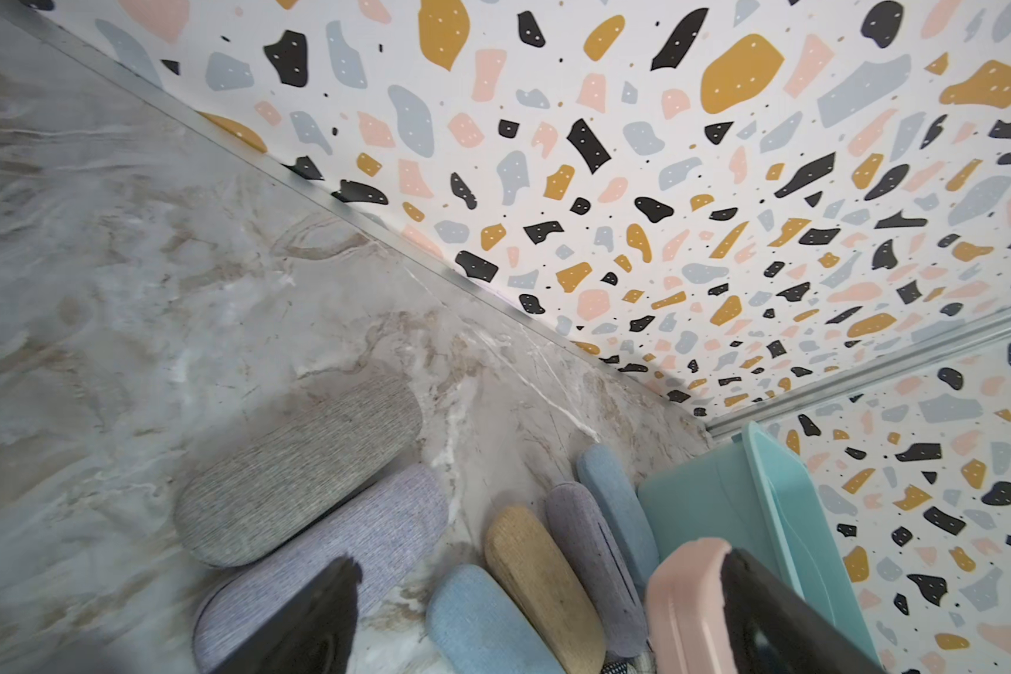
Is the grey fabric case at (577, 524) too wide to fit in a gripper that opens to 8 centimeters? Write 1 for yes and 0 for no.
Answer:
0
Would you say the grey fabric case at (577, 524) is closer to the viewer than the pink case at (691, 642), or farther from the viewer?
Answer:
Farther.
Give the horizontal direction the pink case at (691, 642) has to move in to be centred in the image.
Answer:
Left.
